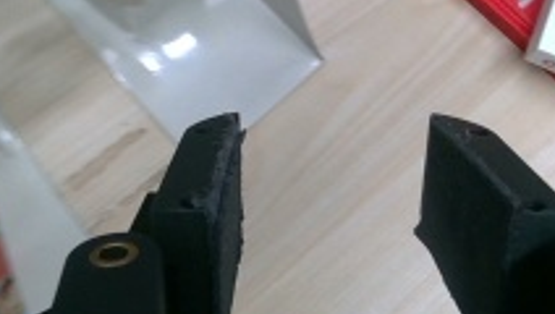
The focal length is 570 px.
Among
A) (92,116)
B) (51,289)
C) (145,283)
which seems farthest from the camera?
(92,116)

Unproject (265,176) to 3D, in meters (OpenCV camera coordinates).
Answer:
(-0.006, 0.009, 0.282)

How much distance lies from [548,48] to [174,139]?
18.9 cm

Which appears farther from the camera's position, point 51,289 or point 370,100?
point 370,100

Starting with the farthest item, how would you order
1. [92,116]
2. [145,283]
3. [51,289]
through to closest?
1. [92,116]
2. [51,289]
3. [145,283]

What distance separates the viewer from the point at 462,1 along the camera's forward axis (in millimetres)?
305

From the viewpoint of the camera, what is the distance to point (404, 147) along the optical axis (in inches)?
11.25

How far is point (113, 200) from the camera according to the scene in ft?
0.92

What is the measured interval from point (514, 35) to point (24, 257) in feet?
0.88

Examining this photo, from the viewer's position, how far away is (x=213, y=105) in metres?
0.29

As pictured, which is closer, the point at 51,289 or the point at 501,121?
the point at 51,289

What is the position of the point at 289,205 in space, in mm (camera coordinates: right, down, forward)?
(6, 23, 279)

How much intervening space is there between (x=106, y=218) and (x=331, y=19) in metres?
0.15

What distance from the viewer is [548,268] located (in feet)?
0.24

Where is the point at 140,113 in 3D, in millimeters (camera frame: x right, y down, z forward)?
(-70, -22, 289)

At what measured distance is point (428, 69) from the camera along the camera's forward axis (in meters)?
0.30

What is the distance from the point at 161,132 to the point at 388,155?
0.12 meters

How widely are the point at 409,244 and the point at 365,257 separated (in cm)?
2.3

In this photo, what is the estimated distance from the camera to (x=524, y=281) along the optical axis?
0.07 metres

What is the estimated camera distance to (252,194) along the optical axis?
0.918ft

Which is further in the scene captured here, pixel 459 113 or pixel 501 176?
pixel 459 113

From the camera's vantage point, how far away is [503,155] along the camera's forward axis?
8.5cm

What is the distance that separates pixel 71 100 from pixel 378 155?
158mm
